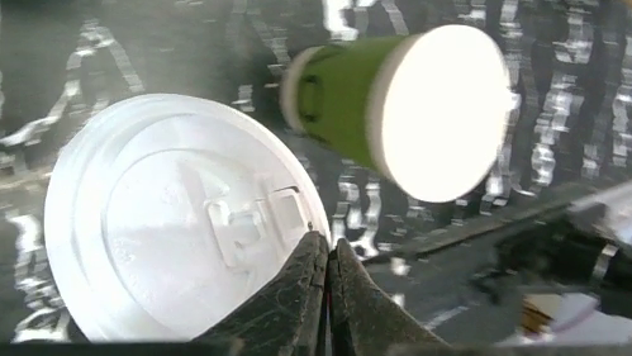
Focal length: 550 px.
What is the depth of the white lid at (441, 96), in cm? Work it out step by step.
Real span ≈ 8.6 cm
Edge pixels: (419, 198), (458, 25)
Span in pixels = √((458 − 419)² + (198 − 25)²) = 177 px
Distance from the camera = focal length × real span / span in pixels = 550 × 8.6 / 177 = 26.7 cm
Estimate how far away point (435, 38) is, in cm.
25.6
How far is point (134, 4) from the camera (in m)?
0.276
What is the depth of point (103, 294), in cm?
14.8
